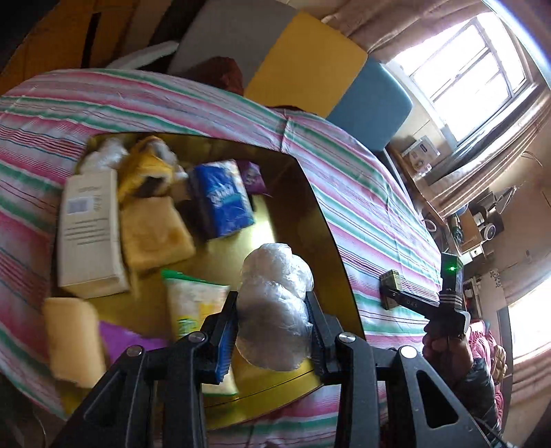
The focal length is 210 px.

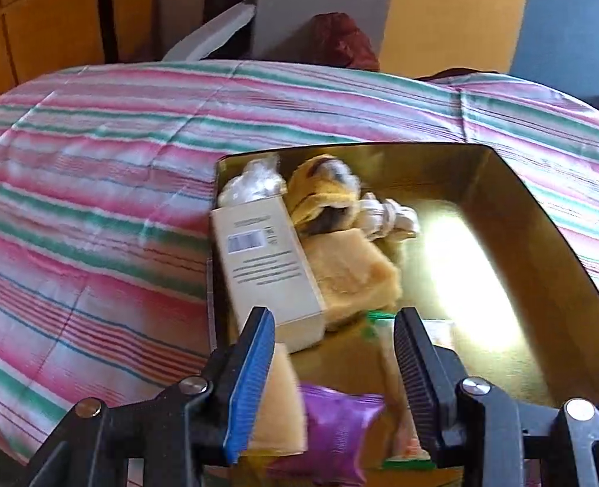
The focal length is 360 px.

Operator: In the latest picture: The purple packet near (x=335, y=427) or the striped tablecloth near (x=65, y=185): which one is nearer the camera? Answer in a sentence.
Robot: It looks like the purple packet is nearer.
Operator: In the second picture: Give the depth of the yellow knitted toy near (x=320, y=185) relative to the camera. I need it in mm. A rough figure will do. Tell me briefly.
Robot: 267 mm from the camera.
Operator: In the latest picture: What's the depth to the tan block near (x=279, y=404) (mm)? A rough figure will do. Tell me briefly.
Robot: Roughly 156 mm.
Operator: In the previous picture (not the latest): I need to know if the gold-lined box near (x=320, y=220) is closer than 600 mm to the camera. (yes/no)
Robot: yes
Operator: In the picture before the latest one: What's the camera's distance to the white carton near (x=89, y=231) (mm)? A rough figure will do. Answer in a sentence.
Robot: That's 112 mm.
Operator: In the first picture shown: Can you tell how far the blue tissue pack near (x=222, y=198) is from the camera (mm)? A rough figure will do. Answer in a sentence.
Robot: I'd estimate 195 mm.
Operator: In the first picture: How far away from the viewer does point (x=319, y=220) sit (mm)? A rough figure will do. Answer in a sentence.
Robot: It's roughly 251 mm from the lens.
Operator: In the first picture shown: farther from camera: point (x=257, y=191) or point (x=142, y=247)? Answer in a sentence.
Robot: Point (x=257, y=191) is farther.
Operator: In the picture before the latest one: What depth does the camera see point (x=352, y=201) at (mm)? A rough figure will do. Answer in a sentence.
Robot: It's 434 mm away.
